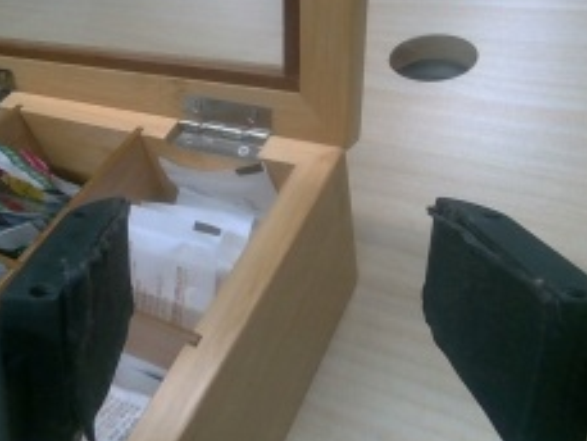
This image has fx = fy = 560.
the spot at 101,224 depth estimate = 8.5 cm
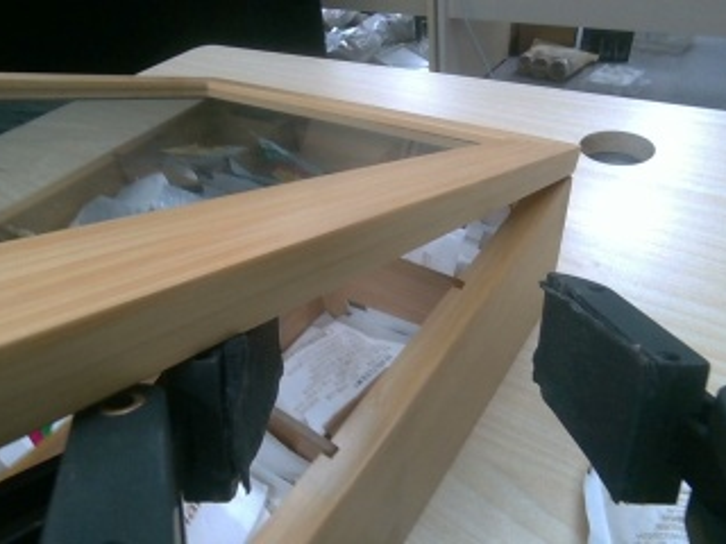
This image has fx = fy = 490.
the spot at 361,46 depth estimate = 208.5 cm
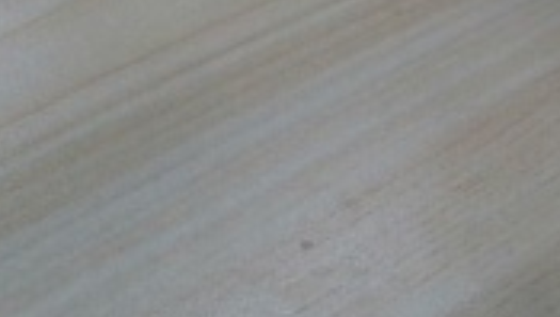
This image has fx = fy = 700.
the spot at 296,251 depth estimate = 11.4 cm
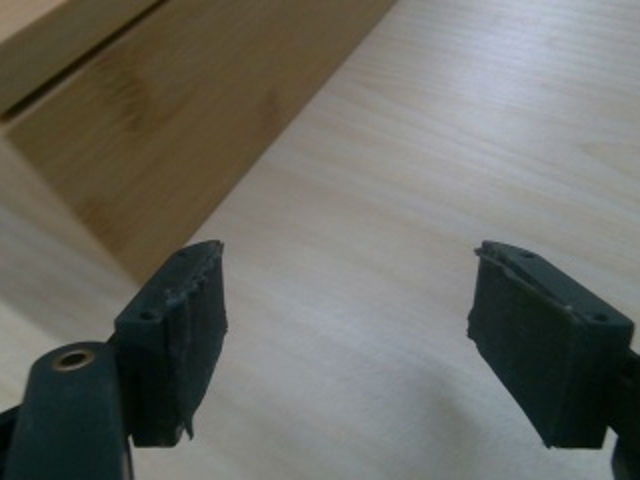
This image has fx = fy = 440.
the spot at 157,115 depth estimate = 12.4 cm
